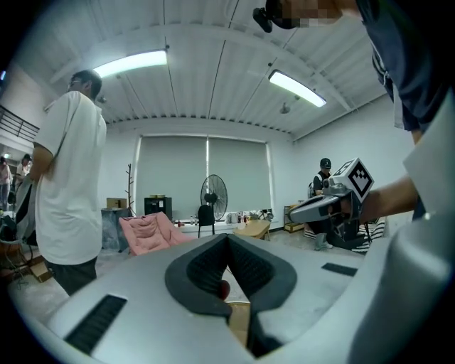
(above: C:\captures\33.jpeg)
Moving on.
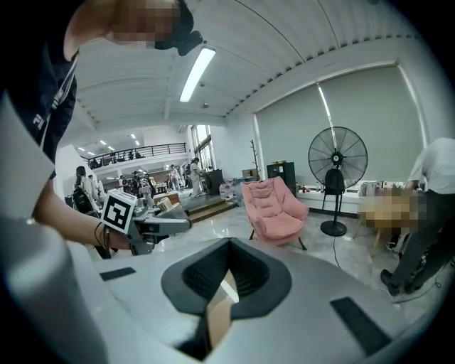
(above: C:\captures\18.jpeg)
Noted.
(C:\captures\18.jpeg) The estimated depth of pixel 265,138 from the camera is 2.69m.
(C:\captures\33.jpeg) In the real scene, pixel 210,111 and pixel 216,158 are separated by 1.15m, point to point.
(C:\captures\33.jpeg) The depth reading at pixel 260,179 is 2.96m.
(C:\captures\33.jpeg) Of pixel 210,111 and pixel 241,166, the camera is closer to pixel 210,111.
